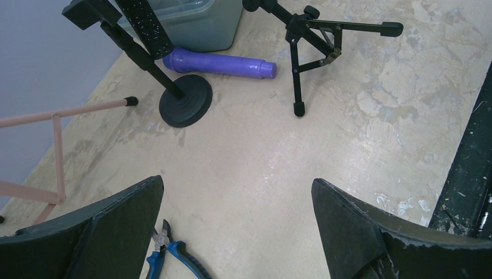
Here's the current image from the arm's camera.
Which direction should a lid resting on the black tripod support seen at [303, 22] be shifted in the image to cover the round-base support seen at [181, 111] instead, left or right?
Options: right | left

left

The black tripod support seen at [303, 22] is not as close as the round-base support seen at [181, 111] to which side edge of the photo, left or right?
Options: left | right

left

